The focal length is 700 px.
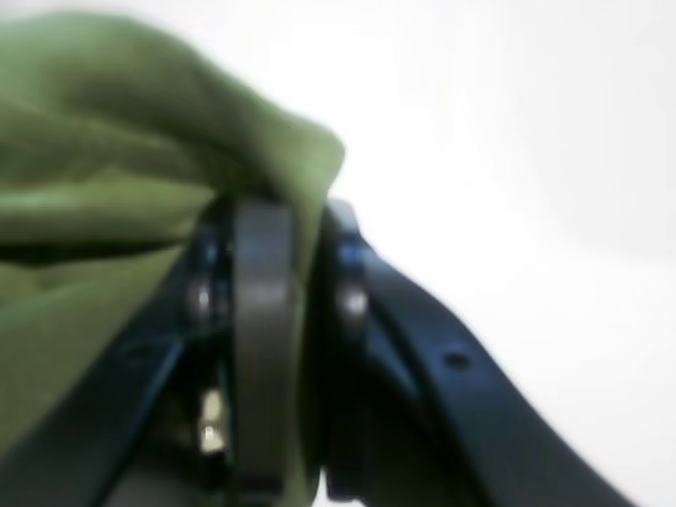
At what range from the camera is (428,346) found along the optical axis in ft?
0.280

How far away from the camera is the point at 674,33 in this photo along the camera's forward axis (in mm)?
334

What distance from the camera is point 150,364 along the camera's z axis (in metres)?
0.081

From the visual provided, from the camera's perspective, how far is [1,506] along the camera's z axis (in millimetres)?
60

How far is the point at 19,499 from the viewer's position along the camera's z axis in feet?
0.198

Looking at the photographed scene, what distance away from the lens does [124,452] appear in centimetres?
6.7
